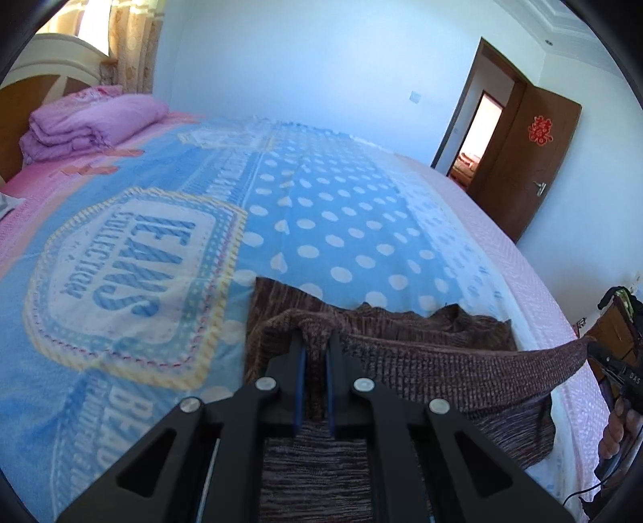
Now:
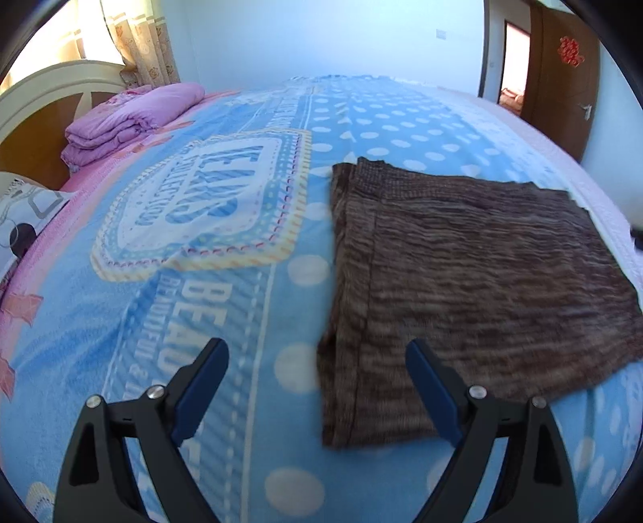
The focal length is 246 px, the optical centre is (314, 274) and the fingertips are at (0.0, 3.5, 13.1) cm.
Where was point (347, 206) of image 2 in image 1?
[259, 341]
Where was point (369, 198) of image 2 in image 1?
[277, 342]
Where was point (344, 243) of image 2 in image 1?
[250, 386]
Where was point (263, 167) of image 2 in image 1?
[190, 255]
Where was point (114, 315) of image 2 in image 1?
[51, 397]
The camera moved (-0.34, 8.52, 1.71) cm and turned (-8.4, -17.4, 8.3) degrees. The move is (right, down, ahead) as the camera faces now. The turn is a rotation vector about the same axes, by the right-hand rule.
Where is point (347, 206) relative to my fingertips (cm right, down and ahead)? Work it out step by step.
Match in image 1: (259, 341)
Lens distortion: small
Corrected for the turn = (259, 341) rotated by (8.4, 17.4, -8.3) degrees = (342, 304)
Parallax in y = 304 - 206 = 98 px
Pixels from centre = 304 - 274 = 30 px
Depth = (focal length * move down - pixels from centre * move ahead) / parallax = (246 * 8.52 - 30 * 1.71) / 98 = (2095.92 - 51.3) / 98 = 2044.62 / 98 = 20.9 cm
Right of the camera ~ 2.9 cm
Down from the camera ~ -5.9 cm
Offset = (right, down, depth) - fingertips = (2.9, -5.9, 20.9) - (0.0, 3.5, 13.1) = (2.9, -9.4, 7.8) cm
Is that point where the fingertips would close? no
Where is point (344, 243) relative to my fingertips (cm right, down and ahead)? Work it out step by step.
Match in image 1: (250, 386)
Lens distortion: too large to triangulate
Depth ~ 18.1 cm
Right of the camera = (x - centre x) * depth / focal length = (344 - 314) * 18.1 / 246 = 2.2 cm
Down from the camera = (y - centre y) * depth / focal length = (243 - 274) * 18.1 / 246 = -2.3 cm
Offset = (right, down, depth) - fingertips = (2.2, -2.3, 18.1) - (0.0, 3.5, 13.1) = (2.2, -5.8, 5.0) cm
Is that point where the fingertips would close? no
